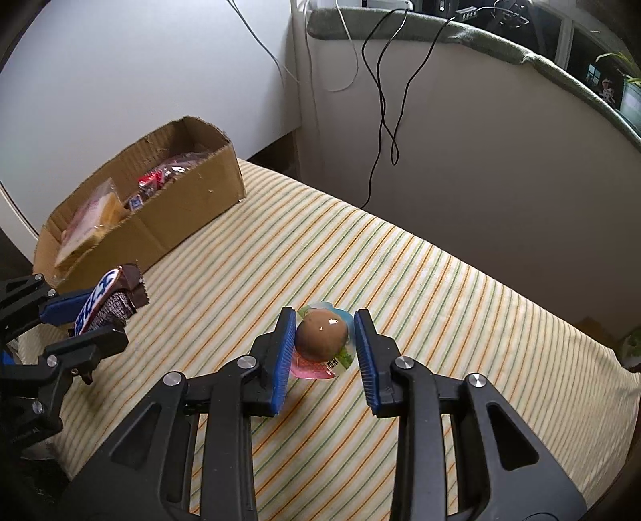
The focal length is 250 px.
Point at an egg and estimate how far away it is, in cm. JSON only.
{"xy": [321, 333], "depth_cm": 10.8}
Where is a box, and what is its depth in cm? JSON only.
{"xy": [210, 187], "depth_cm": 19.3}
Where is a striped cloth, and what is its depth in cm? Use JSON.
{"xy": [292, 245], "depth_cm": 19.8}
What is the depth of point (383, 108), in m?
0.420
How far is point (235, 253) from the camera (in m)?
0.196
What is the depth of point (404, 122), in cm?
41.5
